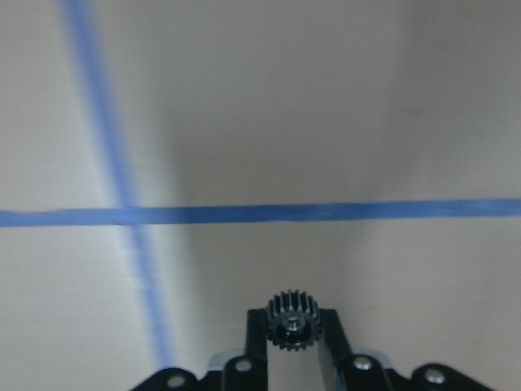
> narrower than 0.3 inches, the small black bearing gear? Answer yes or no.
no
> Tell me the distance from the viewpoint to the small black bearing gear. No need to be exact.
6 inches
